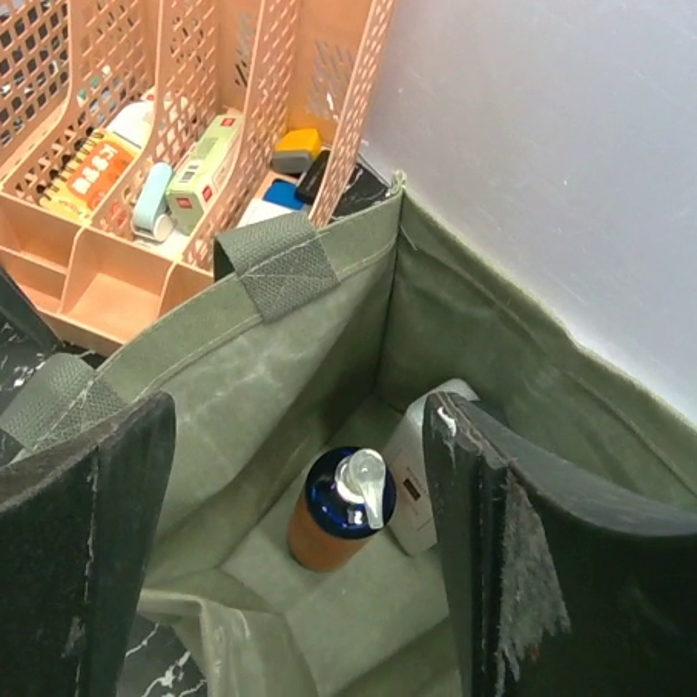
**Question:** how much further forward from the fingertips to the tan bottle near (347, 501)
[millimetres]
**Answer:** 59 millimetres

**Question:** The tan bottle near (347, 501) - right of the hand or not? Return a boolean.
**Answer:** true

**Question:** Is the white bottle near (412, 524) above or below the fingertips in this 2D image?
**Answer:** below

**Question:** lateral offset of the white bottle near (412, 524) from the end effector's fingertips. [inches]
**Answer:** right: 2.6 inches

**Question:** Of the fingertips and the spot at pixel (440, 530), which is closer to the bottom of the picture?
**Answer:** the spot at pixel (440, 530)

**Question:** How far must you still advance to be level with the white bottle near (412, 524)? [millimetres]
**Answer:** 88 millimetres

